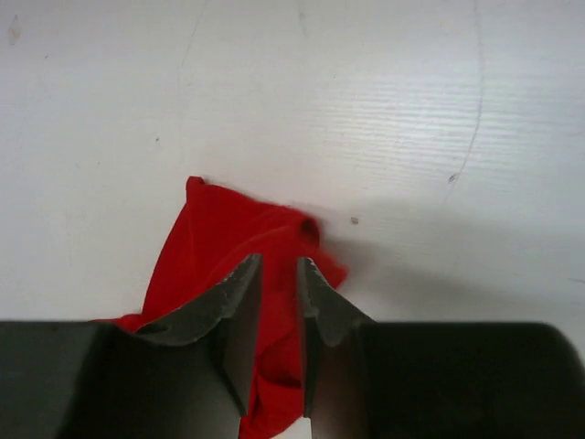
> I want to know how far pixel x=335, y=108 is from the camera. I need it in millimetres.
About 272 millimetres
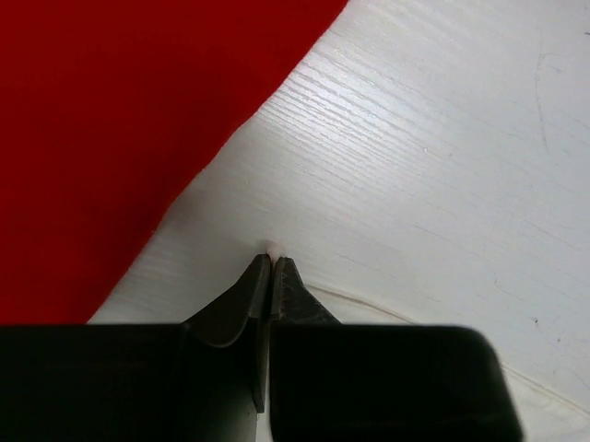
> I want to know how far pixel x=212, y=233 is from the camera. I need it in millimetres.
About 144 millimetres
